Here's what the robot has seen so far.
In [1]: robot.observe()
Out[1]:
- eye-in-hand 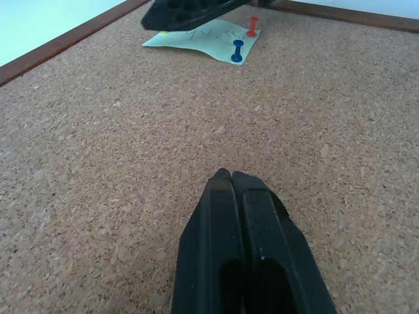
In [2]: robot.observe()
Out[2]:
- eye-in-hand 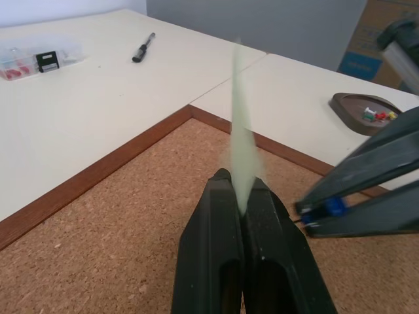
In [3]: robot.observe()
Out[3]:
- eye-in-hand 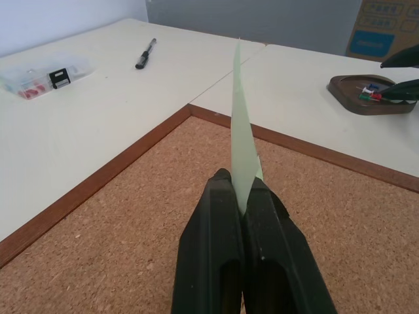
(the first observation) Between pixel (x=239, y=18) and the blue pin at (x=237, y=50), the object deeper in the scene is pixel (x=239, y=18).
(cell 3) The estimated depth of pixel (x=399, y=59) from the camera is 12.6 inches.
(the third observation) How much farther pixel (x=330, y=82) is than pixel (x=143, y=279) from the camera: 8.3 inches.
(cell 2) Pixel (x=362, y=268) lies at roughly 6.3 inches from the camera.
